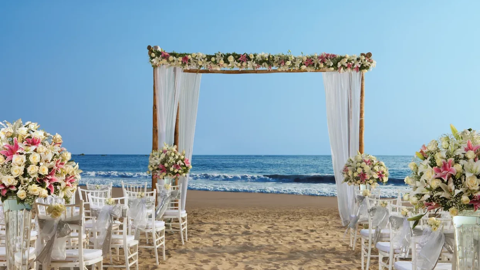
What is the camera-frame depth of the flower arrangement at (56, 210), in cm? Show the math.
Edge pixels: (46, 209), (65, 209)
Physical span across the line of sight ~ 14.6 cm
Apparent span = 65 - 46 = 19 px
Focal length ~ 390 px
Depth = focal length * physical span / apparent span = 390 * 14.6 / 19 = 299.7 cm
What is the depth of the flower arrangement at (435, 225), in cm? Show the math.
Edge pixels: (427, 223), (441, 223)
Physical span across the line of sight ~ 8.9 cm
Apparent span = 441 - 427 = 14 px
Depth = focal length * physical span / apparent span = 390 * 8.9 / 14 = 247.9 cm
